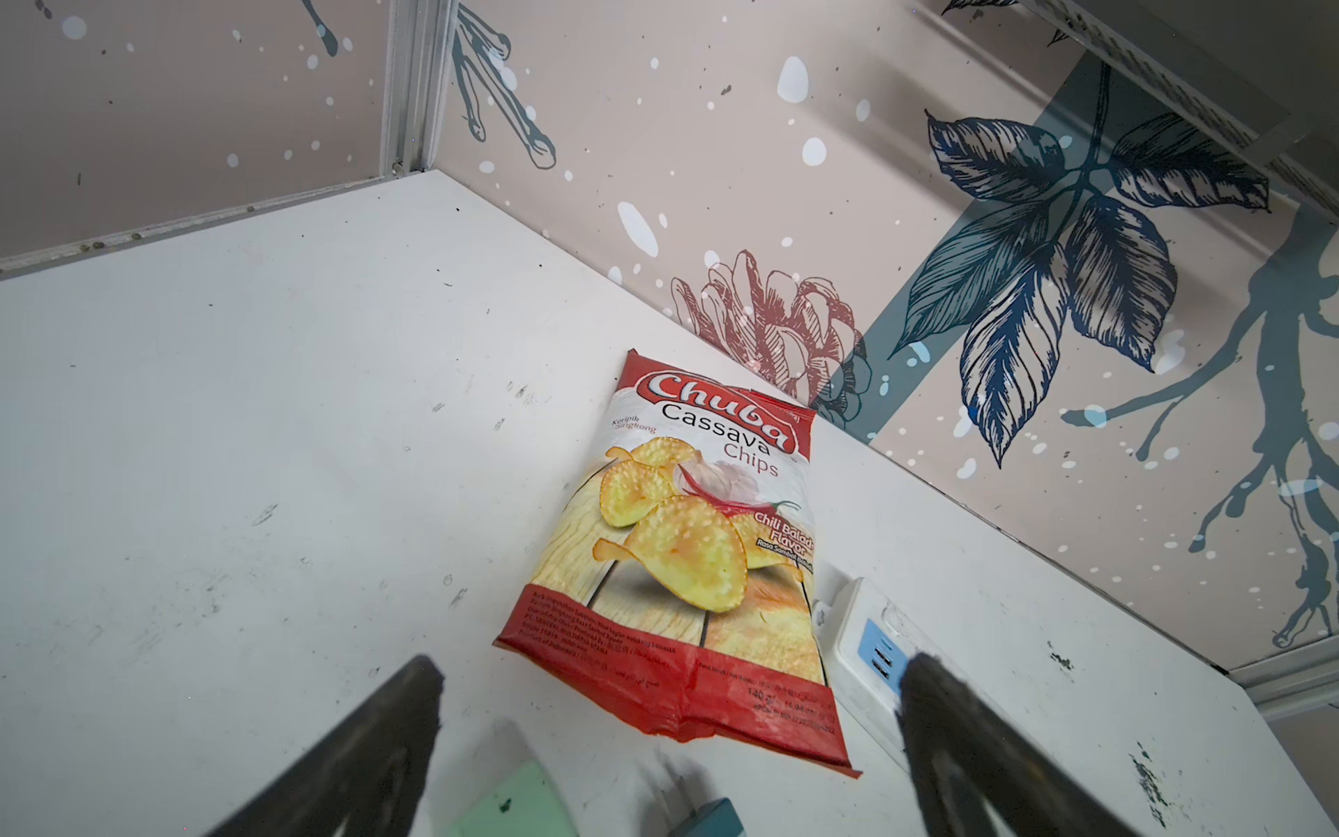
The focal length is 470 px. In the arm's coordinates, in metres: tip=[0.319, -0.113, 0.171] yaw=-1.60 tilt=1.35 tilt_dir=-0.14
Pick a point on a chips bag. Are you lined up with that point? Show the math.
Chips bag: pixel (662, 608)
Spot straight below the gripper: (494, 822)
Offset right in the image ≈ 0.064 m
Offset up in the image ≈ 0.088 m
Image right, in the arm's axes = (cos(yaw), sin(yaw)) = (cos(-1.60), sin(-1.60)) = (-0.029, -1.000)
Image up, in the arm's axes = (-sin(yaw), cos(yaw)) = (1.000, -0.029)
Move = offset right × image right + offset up × image up = 0.064 × (-0.029, -1.000) + 0.088 × (1.000, -0.029) = (0.086, -0.067) m
Goal = tip + move = (0.319, -0.113) + (0.086, -0.067) = (0.405, -0.180) m
Length of the move = √(0.086² + (-0.067)²) = 0.109 m
Lined up (within 0.02 m)? 0.109 ≥ 0.02, so no
